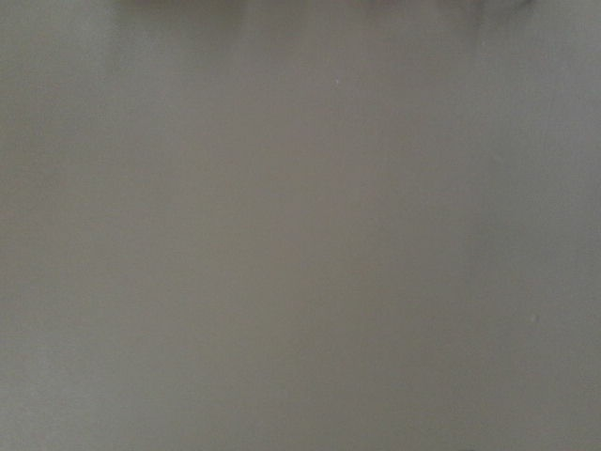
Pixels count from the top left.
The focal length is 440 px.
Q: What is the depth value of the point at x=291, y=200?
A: 38.2 cm.
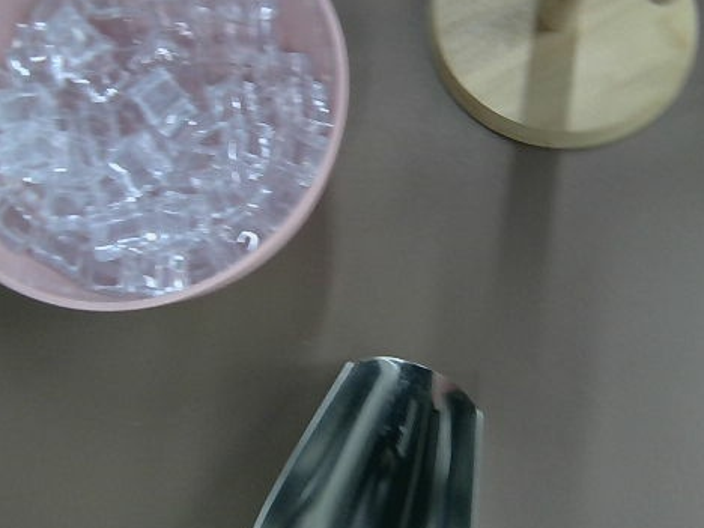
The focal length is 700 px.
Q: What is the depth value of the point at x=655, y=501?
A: 34.8 cm.
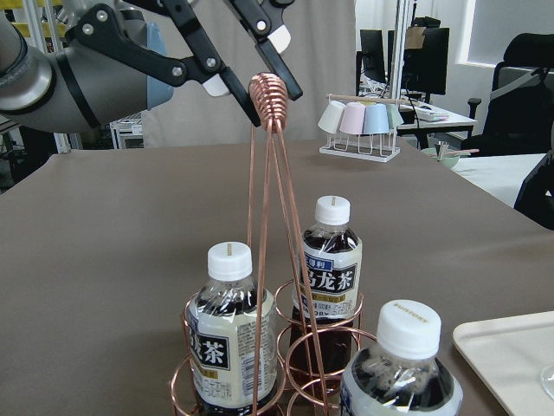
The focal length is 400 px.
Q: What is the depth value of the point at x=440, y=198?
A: 92.3 cm.
